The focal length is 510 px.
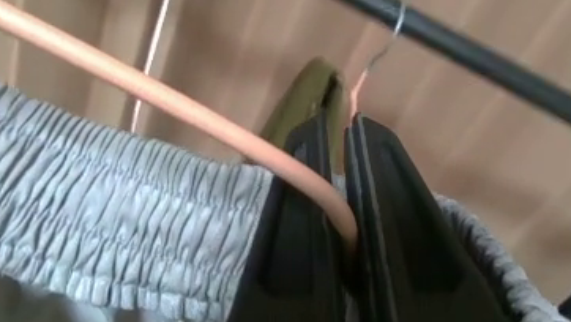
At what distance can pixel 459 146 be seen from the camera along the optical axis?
721 millimetres

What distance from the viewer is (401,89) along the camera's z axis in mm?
690

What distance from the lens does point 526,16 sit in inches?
23.26

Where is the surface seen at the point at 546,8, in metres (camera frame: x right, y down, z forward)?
(0.301, -0.176, 0.579)

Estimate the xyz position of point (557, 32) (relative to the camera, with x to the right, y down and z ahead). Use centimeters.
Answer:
(32.2, -15.2, 59.3)

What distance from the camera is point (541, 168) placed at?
712 millimetres

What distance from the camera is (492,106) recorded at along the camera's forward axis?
67.3cm

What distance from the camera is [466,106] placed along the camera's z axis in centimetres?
68.2

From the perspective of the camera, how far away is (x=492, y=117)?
68.2 cm

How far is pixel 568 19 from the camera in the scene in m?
0.579

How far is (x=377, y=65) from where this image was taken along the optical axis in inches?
26.79
